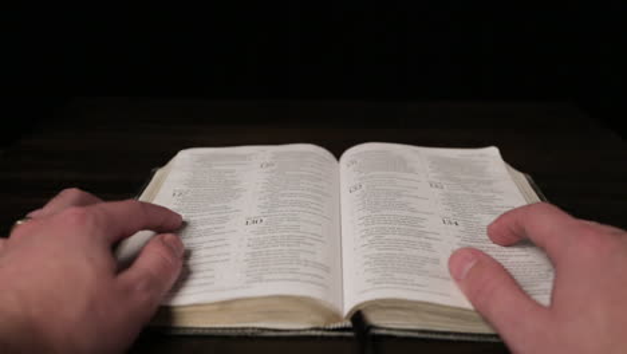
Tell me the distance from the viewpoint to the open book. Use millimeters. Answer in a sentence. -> The open book is at a depth of 479 millimetres.
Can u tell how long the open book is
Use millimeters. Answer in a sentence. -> The longest visible dimension of the open book is 280 millimetres.
